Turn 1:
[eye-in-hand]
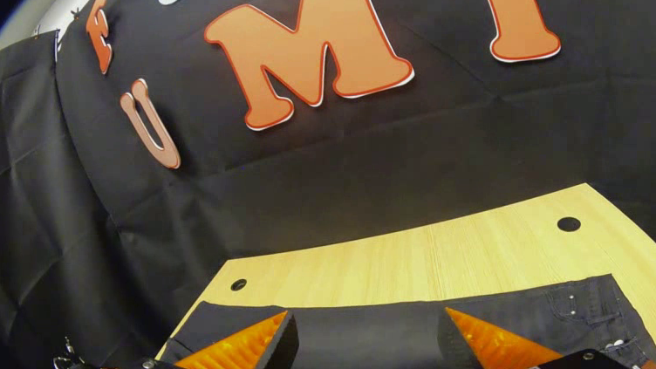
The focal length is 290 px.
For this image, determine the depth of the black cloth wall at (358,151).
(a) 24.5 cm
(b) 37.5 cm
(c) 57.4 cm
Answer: (c) 57.4 cm
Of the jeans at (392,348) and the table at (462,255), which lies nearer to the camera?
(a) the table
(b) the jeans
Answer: (b) the jeans
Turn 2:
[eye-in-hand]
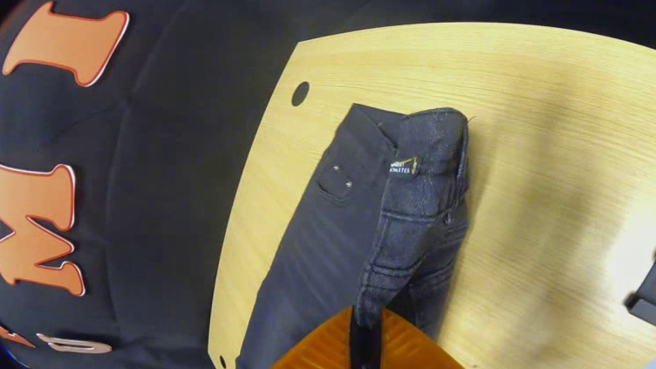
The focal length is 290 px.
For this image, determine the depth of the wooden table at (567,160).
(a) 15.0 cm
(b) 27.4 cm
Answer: (a) 15.0 cm
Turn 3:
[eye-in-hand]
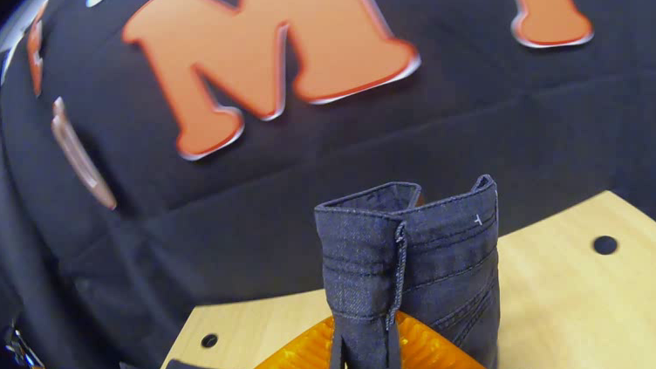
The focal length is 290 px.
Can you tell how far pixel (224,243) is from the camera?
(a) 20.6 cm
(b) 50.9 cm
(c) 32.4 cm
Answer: (b) 50.9 cm
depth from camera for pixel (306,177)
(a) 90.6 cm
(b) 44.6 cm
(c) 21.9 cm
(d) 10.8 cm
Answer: (b) 44.6 cm
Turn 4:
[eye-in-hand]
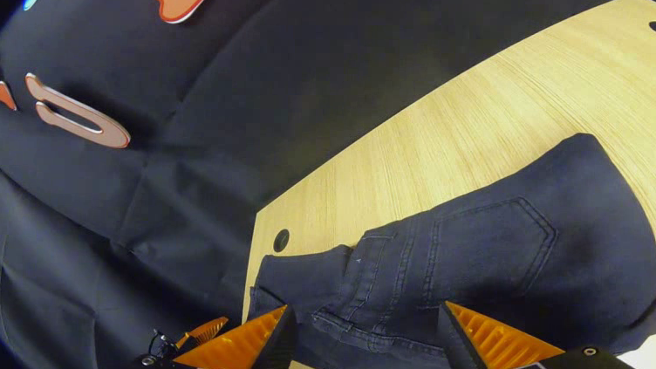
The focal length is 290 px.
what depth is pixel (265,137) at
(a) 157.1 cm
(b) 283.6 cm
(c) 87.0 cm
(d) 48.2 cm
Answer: (d) 48.2 cm
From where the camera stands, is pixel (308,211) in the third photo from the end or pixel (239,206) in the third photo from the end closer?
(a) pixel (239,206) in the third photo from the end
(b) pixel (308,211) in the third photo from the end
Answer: (b) pixel (308,211) in the third photo from the end
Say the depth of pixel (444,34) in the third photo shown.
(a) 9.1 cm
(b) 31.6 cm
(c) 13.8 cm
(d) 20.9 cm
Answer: (b) 31.6 cm
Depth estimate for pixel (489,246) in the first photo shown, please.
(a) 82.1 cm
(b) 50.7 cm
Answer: (b) 50.7 cm
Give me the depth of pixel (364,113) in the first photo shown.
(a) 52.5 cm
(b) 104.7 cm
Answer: (a) 52.5 cm
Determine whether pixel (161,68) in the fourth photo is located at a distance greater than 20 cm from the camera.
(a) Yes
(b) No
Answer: (a) Yes
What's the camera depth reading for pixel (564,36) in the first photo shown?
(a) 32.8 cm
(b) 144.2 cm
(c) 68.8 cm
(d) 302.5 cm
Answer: (a) 32.8 cm
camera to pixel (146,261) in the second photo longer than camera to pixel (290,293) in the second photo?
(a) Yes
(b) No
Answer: (a) Yes
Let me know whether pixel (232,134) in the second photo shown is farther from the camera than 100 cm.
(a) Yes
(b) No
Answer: (b) No
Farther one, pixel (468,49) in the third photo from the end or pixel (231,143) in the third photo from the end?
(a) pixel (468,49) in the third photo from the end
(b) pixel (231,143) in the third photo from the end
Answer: (b) pixel (231,143) in the third photo from the end
